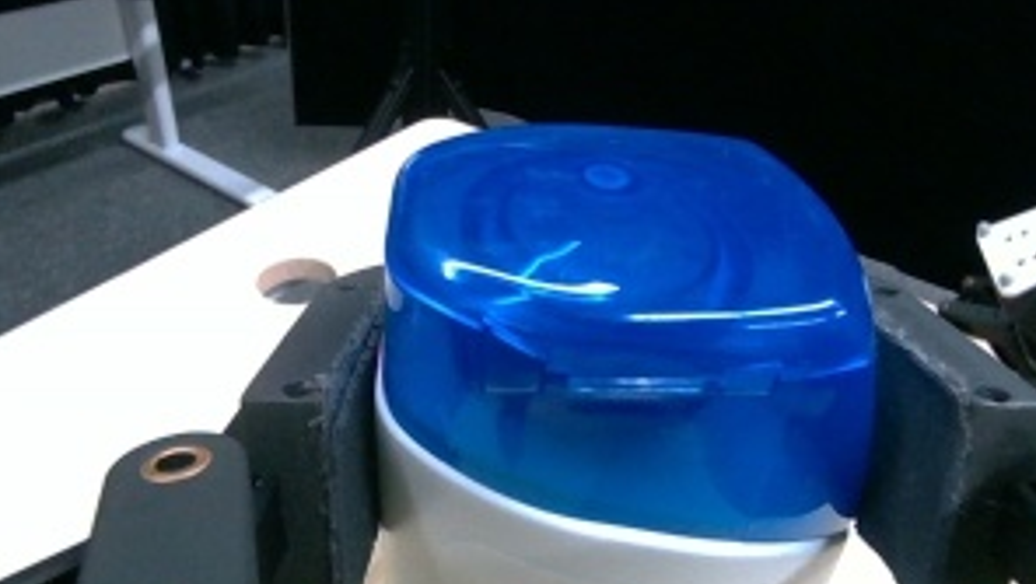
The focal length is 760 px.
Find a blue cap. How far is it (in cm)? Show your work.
Pixel: (628, 330)
Edge pixels: (389, 315), (874, 346)
Size in the image = √((874 − 389)² + (346 − 315)²) = 486 px
Physical size ≈ 4.7 cm
Depth = focal length × physical size / size in the image = 760 × 4.7 / 486 = 7.3 cm
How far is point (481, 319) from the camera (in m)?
0.068
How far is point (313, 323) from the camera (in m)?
0.084
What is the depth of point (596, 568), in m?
0.073
